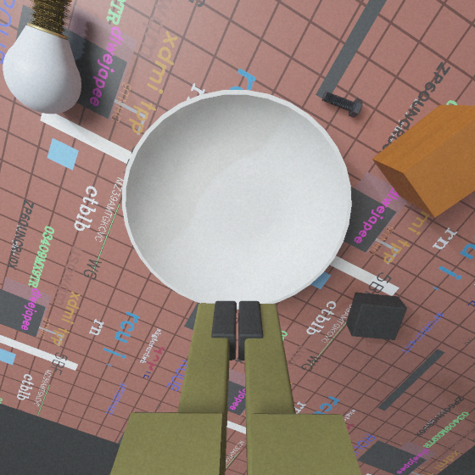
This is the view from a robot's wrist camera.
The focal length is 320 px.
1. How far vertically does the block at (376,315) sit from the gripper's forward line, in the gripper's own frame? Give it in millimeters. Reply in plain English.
Viewed through the wrist-mounted camera, the block at (376,315) is displaced vertically from the gripper's boresight by 120mm down.
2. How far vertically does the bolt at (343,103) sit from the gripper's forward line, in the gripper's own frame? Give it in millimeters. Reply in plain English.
Viewed through the wrist-mounted camera, the bolt at (343,103) is displaced vertically from the gripper's boresight by 77mm up.
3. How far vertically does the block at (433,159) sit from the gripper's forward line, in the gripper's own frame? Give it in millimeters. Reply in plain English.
Viewed through the wrist-mounted camera, the block at (433,159) is displaced vertically from the gripper's boresight by 43mm up.
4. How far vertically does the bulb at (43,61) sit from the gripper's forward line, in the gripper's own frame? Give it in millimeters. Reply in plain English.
Viewed through the wrist-mounted camera, the bulb at (43,61) is displaced vertically from the gripper's boresight by 104mm up.
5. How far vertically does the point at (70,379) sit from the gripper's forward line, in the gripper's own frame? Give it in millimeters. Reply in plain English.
Viewed through the wrist-mounted camera, the point at (70,379) is displaced vertically from the gripper's boresight by 241mm down.
